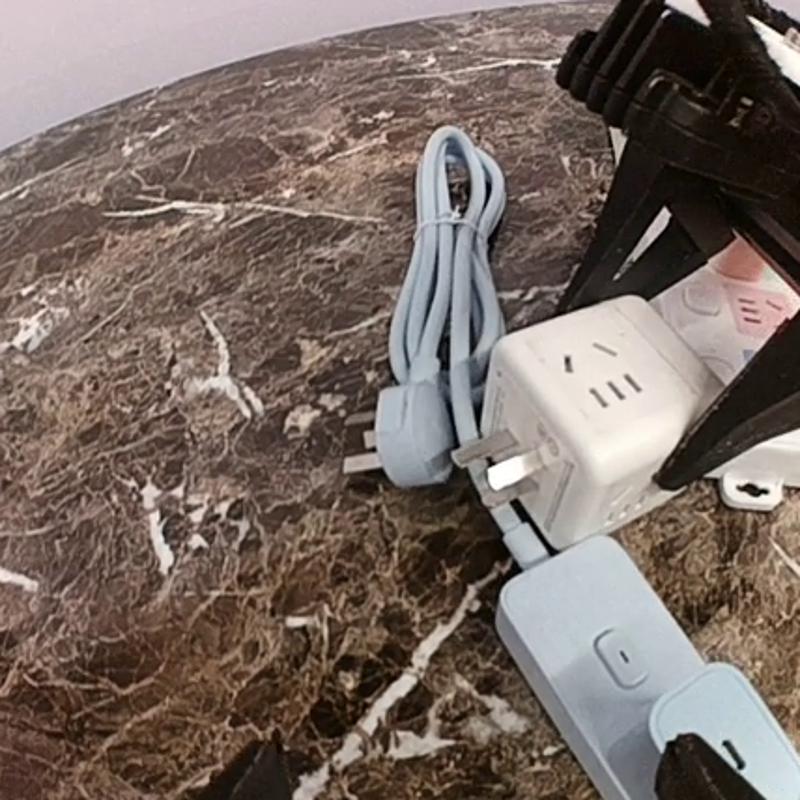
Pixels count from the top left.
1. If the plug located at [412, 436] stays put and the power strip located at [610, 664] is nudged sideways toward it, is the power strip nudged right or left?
Left.
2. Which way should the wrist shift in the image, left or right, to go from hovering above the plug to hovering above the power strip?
Right.
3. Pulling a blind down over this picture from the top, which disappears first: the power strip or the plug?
The plug.
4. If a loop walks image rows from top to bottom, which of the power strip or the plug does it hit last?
The power strip.
